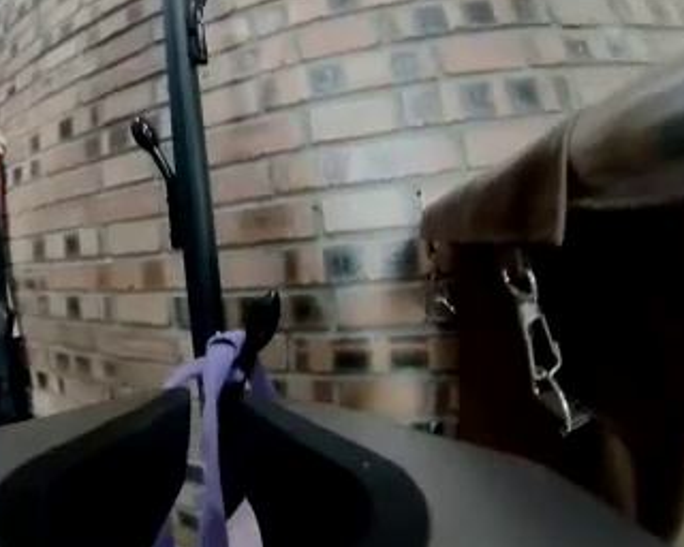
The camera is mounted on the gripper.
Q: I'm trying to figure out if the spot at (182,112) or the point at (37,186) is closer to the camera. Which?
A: The spot at (182,112).
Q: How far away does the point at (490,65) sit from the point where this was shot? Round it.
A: 15 inches.
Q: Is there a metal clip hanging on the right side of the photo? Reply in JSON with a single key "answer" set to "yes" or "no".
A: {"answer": "yes"}
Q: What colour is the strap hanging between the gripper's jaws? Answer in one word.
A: Purple
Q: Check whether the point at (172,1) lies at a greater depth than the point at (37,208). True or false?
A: False.
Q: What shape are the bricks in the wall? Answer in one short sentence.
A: The bricks are rectangular.
